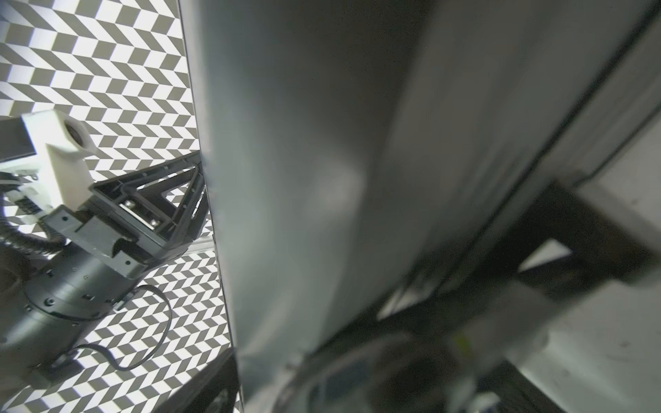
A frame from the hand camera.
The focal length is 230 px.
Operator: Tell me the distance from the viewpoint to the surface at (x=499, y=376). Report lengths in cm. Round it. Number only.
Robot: 7
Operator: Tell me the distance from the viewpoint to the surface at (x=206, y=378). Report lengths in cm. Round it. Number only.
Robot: 8
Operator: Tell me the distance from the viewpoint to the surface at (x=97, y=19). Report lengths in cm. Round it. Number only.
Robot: 39
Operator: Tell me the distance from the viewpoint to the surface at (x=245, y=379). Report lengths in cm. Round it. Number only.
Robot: 11
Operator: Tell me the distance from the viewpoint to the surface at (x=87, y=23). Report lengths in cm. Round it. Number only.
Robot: 39
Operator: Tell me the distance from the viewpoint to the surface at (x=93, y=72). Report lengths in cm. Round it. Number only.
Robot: 42
